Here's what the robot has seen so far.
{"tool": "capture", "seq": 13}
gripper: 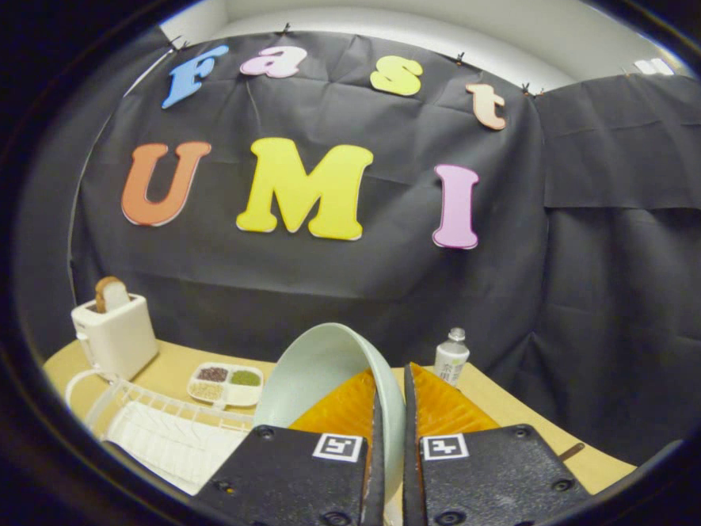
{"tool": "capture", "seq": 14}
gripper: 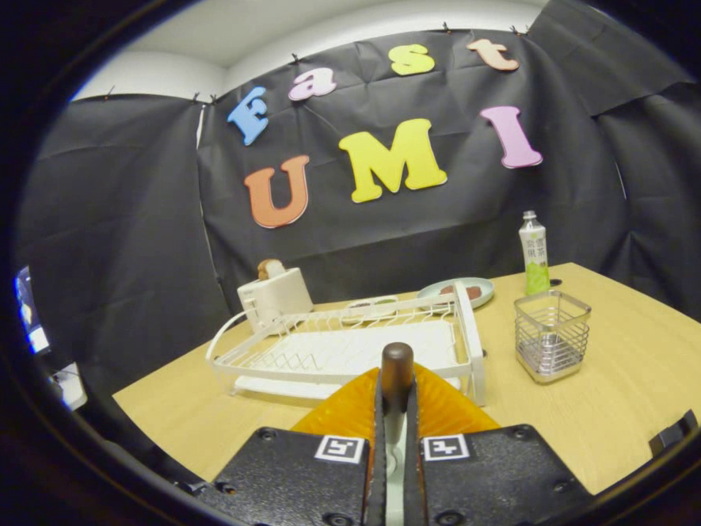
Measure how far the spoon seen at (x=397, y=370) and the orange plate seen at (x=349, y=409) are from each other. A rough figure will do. 3 cm
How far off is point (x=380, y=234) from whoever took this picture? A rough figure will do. 88 cm
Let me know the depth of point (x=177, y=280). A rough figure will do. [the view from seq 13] 61 cm
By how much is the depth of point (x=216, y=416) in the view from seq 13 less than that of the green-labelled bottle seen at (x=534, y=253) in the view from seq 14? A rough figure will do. 12 cm
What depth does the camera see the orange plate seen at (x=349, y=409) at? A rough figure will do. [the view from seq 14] 9 cm
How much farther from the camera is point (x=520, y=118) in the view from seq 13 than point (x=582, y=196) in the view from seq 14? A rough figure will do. 14 cm
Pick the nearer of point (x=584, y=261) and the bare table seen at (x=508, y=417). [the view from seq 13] The bare table seen at (x=508, y=417)
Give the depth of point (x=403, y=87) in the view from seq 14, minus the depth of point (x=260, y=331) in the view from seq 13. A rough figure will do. 10 cm
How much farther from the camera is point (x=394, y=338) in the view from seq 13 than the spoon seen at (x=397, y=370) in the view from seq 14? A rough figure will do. 62 cm
